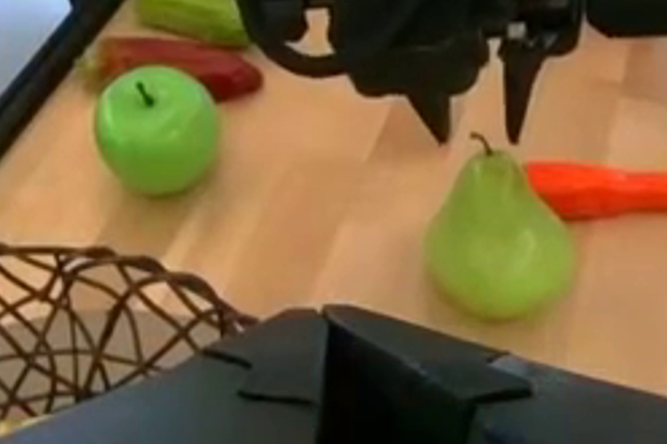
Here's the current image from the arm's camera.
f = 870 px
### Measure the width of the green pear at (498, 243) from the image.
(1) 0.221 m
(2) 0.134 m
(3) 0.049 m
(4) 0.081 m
4

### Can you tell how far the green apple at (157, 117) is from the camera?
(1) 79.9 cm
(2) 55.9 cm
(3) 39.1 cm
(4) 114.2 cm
2

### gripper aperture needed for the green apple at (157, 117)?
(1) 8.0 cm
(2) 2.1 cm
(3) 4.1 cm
1

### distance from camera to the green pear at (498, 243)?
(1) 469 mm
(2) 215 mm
1

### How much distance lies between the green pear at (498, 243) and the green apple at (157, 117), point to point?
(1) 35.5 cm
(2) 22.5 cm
2

